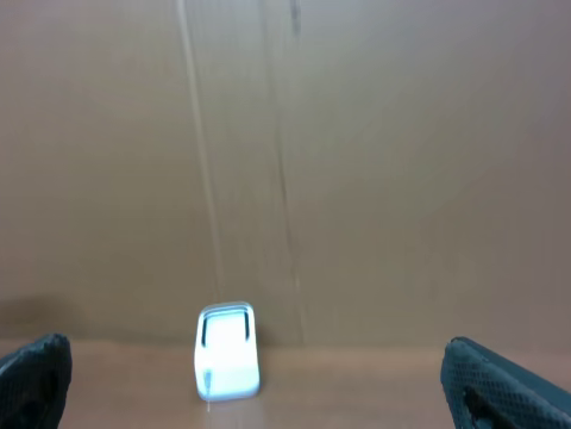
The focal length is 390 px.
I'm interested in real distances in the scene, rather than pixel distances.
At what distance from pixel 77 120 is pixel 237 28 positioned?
0.370 m

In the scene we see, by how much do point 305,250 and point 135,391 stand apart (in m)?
0.345

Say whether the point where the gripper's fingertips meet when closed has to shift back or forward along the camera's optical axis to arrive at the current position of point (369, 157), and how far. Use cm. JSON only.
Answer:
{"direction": "forward", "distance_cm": 49.9}

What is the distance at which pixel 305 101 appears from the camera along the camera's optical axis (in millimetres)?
605

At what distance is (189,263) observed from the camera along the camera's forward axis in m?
0.709

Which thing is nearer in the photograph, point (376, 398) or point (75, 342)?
point (376, 398)

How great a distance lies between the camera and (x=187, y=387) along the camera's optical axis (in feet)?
1.884

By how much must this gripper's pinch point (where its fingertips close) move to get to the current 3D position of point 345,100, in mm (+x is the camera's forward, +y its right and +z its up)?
(495, 96, 206)

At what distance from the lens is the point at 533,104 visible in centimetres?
52.7

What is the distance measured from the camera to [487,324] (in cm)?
58.6

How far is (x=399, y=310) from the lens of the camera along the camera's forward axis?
61.7cm

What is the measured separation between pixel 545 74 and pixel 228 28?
1.498 ft

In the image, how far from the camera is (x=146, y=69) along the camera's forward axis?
67.1cm

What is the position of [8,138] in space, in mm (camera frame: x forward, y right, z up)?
(791, -600, 164)

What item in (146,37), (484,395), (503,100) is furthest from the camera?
(146,37)

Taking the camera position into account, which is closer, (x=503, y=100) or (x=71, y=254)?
(x=503, y=100)

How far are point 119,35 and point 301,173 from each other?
41.9cm

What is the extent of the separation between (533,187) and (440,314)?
0.723ft

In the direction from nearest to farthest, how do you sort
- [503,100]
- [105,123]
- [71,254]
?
[503,100] < [105,123] < [71,254]

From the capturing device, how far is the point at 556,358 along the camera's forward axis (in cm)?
54.4

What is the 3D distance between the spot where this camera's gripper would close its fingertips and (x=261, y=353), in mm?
599

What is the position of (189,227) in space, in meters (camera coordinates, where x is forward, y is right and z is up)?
(0.697, -0.176, -0.023)

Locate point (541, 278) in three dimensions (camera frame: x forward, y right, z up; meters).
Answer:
(0.557, 0.355, -0.088)

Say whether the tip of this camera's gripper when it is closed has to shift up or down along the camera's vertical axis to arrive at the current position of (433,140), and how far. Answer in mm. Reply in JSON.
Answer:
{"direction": "up", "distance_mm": 141}

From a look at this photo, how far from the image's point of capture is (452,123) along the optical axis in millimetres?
556

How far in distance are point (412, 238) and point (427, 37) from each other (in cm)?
28.7
